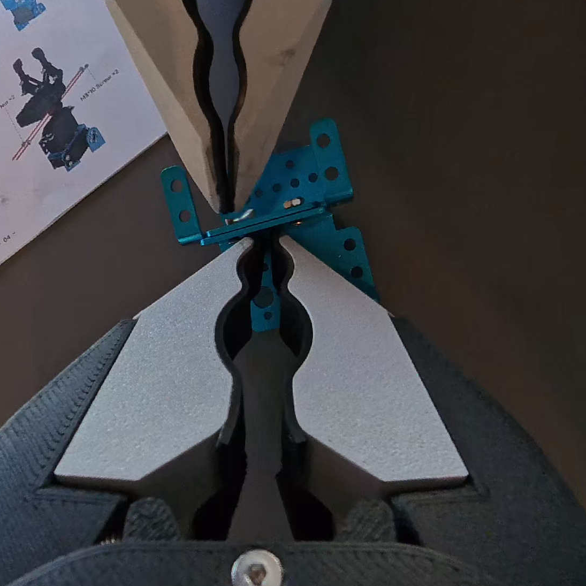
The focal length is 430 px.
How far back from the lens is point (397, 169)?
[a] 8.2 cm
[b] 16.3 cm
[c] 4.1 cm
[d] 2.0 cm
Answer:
b
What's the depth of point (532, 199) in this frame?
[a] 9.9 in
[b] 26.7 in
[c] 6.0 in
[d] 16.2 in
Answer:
c
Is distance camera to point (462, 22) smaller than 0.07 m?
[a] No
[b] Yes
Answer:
a
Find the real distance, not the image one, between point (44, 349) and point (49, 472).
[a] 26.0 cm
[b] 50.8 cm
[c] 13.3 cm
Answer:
c
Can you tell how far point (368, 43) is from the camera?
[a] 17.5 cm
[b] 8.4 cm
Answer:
a
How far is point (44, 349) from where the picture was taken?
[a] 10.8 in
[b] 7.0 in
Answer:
b
